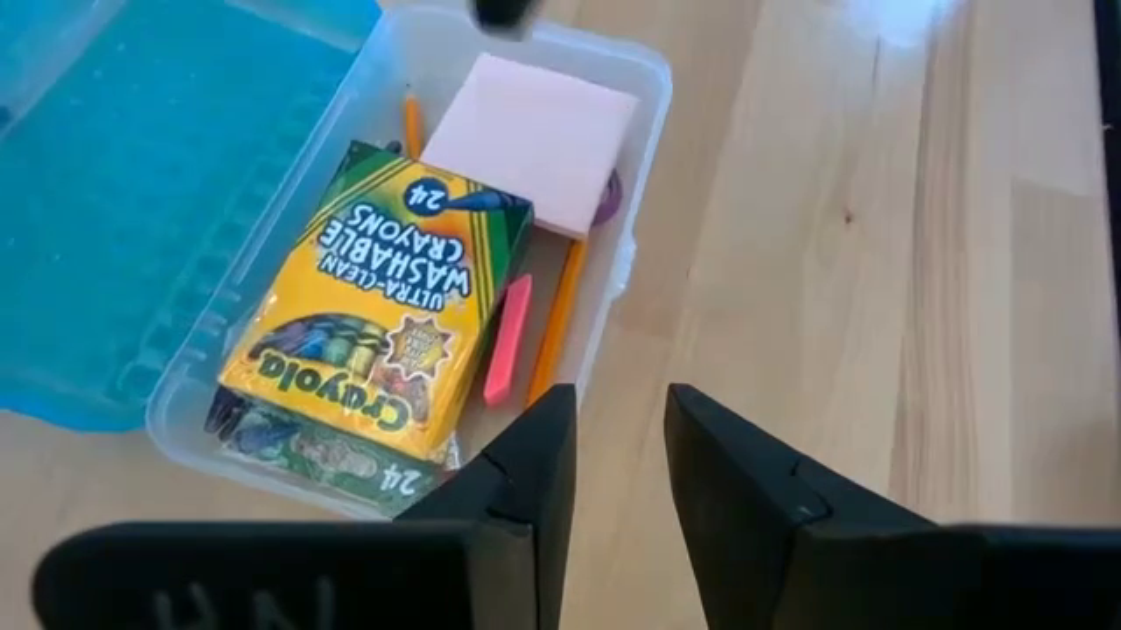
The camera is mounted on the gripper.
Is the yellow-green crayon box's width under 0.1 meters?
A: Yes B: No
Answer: A
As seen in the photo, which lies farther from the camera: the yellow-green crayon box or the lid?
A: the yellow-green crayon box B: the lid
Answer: B
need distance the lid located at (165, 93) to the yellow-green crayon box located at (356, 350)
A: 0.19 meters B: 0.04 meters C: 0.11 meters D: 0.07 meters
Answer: A
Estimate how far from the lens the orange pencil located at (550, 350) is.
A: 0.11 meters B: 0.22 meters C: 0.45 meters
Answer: B
